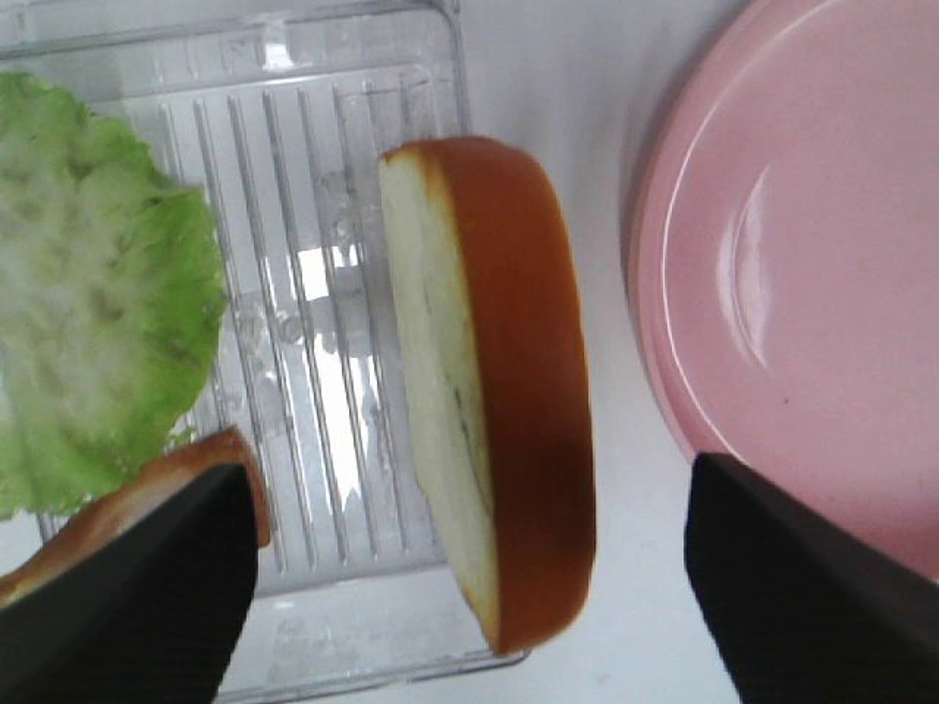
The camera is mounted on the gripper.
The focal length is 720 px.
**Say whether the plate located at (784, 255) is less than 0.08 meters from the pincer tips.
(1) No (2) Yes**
1

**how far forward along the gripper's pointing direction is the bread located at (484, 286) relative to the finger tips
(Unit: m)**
0.008 meters.

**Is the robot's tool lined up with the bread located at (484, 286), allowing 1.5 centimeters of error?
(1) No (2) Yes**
1

